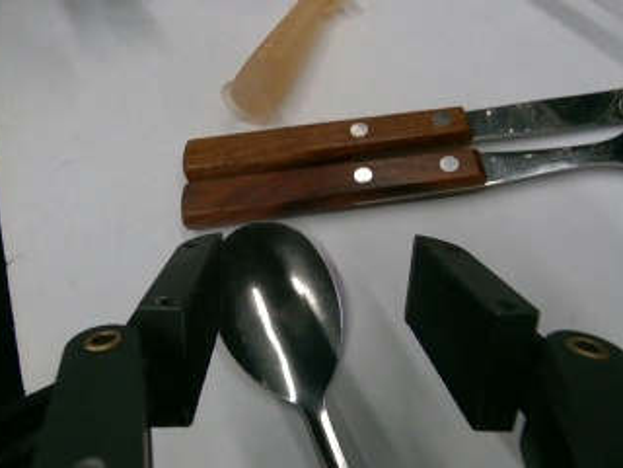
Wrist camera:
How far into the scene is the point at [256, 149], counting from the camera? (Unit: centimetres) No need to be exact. 14 centimetres from the camera.
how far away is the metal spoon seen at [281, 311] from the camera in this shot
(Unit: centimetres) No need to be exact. 11 centimetres or so.
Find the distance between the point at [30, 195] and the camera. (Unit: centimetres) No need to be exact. Looks like 16 centimetres.
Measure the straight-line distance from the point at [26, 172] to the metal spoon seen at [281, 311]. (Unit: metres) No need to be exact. 0.14 metres or so.
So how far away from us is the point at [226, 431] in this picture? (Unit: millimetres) I'd estimate 113 millimetres.
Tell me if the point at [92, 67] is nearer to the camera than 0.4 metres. yes
